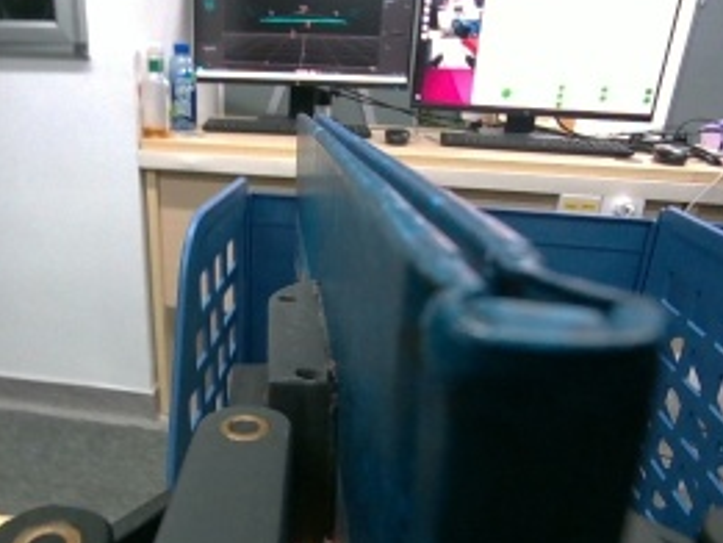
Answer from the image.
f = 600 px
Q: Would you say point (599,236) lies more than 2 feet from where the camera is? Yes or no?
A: no
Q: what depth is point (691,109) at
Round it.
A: ~11 feet
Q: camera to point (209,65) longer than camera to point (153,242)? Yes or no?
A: yes
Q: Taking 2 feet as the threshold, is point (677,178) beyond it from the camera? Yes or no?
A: yes
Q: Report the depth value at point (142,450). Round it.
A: ~5 feet
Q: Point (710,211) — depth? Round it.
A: ~5 feet
